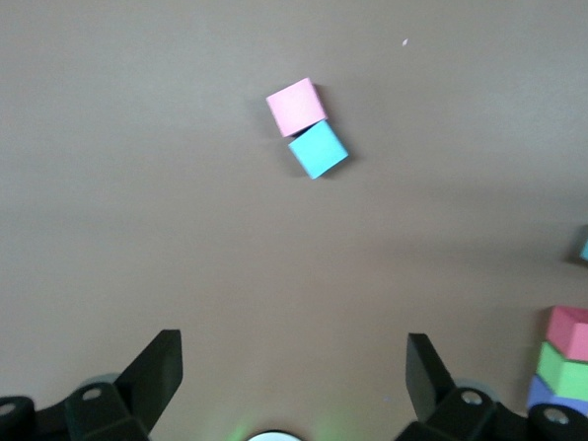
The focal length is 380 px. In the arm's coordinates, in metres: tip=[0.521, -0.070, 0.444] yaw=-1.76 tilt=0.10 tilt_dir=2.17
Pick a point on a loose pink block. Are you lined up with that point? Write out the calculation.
Loose pink block: at (296, 105)
Going straight down, the gripper lands at: (333, 201)
Error right in the image ≈ -0.046 m
Error up in the image ≈ 0.144 m
Image right, in the arm's axes = (cos(yaw), sin(yaw)) = (cos(-1.76), sin(-1.76)) = (-0.188, -0.982)
Image up, in the arm's axes = (-sin(yaw), cos(yaw)) = (0.982, -0.188)
Move = error right * image right + error up * image up = -0.046 * (-0.188, -0.982) + 0.144 * (0.982, -0.188) = (0.150, 0.018) m
Goal = tip + move = (0.521, -0.070) + (0.150, 0.018) = (0.671, -0.052) m
Distance to move = sqrt(0.150^2 + 0.018^2) = 0.151 m
Lined up (within 0.02 m)? 0.151 >= 0.02, so no
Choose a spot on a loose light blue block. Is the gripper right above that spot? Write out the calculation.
Loose light blue block: at (319, 149)
Going straight down, the gripper lands at: (333, 201)
Error right in the image ≈ -0.016 m
Error up in the image ≈ 0.083 m
Image right, in the arm's axes = (cos(yaw), sin(yaw)) = (cos(-1.76), sin(-1.76)) = (-0.188, -0.982)
Image up, in the arm's axes = (-sin(yaw), cos(yaw)) = (0.982, -0.188)
Move = error right * image right + error up * image up = -0.016 * (-0.188, -0.982) + 0.083 * (0.982, -0.188) = (0.085, 0.000) m
Goal = tip + move = (0.521, -0.070) + (0.085, 0.000) = (0.606, -0.070) m
Distance to move = sqrt(0.085^2 + 0.000^2) = 0.085 m
Lined up (within 0.02 m)? 0.085 >= 0.02, so no
